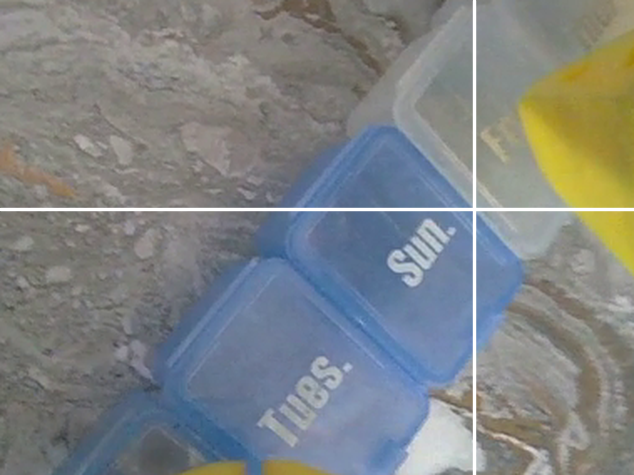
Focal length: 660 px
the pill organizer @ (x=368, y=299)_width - 2.7 cm
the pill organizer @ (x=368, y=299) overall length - 4.0 cm
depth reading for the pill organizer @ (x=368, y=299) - 10.5 cm
